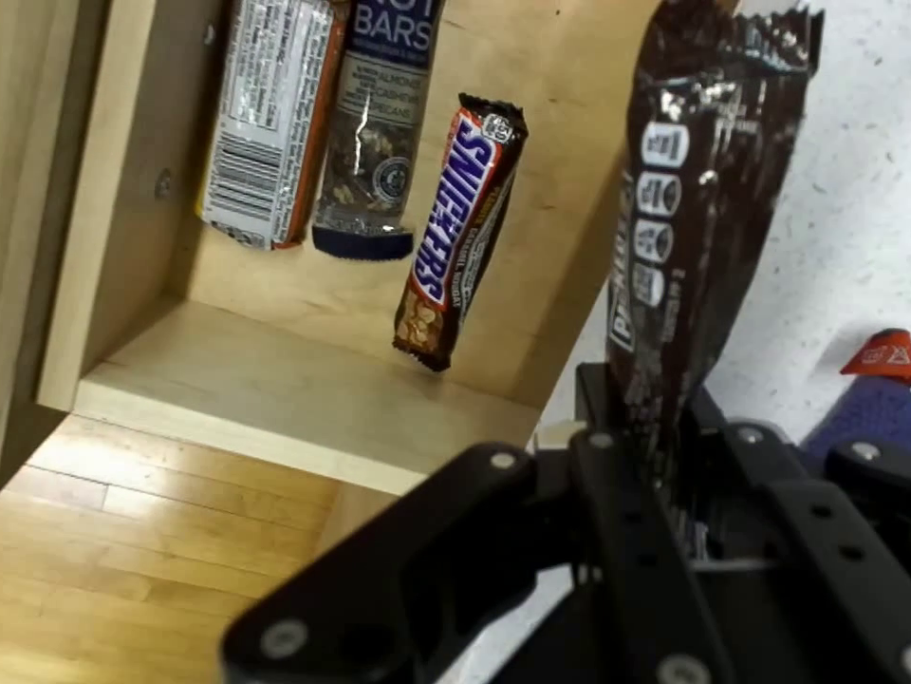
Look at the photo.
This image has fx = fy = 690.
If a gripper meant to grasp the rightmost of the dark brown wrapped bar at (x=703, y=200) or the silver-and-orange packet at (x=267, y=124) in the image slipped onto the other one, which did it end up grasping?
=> the silver-and-orange packet
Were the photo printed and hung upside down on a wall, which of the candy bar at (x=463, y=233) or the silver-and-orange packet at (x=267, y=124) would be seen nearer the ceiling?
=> the candy bar
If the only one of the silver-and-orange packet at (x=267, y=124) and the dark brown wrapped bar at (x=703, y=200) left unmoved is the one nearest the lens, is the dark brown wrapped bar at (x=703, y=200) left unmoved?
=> yes
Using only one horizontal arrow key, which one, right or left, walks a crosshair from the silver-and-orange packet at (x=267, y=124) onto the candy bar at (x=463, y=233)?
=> right
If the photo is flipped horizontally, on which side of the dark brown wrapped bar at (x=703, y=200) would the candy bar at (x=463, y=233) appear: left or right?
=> right
